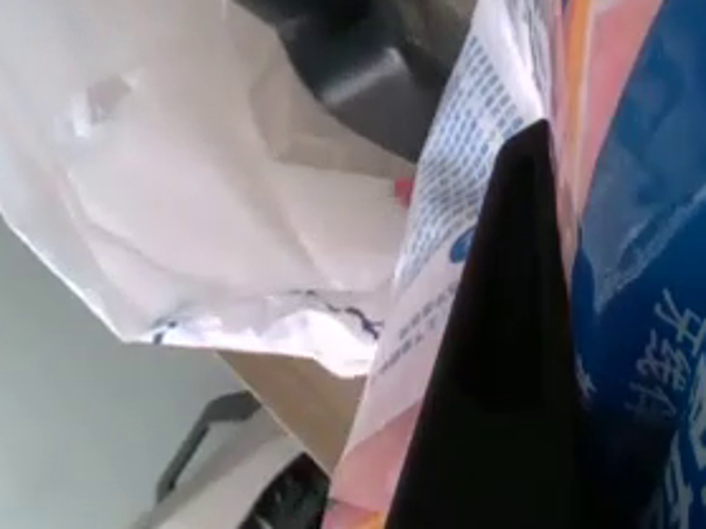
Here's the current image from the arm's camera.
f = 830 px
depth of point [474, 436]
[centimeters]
Close to 7.6 cm.
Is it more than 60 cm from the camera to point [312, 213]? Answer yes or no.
no
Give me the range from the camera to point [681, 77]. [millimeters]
56 mm, roughly.
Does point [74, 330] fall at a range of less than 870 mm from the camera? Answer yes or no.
no
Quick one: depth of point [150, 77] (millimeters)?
Around 308 mm.
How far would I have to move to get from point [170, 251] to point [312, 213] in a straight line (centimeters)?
The distance is about 5.3 cm.
